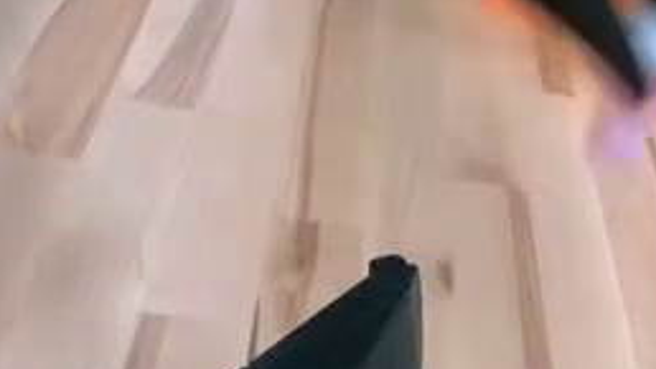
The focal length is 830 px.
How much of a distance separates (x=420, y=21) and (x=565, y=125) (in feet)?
0.403

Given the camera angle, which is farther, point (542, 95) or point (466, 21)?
point (466, 21)

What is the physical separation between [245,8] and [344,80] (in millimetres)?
83

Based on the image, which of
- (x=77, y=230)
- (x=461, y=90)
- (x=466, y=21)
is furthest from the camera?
(x=466, y=21)

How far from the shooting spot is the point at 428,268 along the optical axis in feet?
1.290

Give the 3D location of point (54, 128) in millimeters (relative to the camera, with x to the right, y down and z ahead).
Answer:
(-123, -27, 422)

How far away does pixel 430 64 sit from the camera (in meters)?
0.514

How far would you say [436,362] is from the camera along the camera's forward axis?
0.354 meters

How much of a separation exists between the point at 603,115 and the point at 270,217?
0.227 metres

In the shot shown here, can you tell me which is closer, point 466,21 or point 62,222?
point 62,222

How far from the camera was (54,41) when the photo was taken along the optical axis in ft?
1.537

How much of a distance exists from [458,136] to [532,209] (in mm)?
64

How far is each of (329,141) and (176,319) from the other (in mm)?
135

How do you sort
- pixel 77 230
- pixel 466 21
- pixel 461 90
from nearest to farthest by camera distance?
1. pixel 77 230
2. pixel 461 90
3. pixel 466 21

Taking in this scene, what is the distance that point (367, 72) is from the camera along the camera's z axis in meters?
0.496

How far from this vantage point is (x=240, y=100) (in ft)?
1.507

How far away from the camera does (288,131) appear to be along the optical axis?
44.7cm

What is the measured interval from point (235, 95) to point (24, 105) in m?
0.098

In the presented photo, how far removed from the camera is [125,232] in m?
0.382

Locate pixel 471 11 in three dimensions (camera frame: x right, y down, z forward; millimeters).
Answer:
(101, -122, 571)

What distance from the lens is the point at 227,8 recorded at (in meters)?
0.518

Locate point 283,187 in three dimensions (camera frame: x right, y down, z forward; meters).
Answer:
(-0.019, 0.001, 0.417)

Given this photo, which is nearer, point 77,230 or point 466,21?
point 77,230
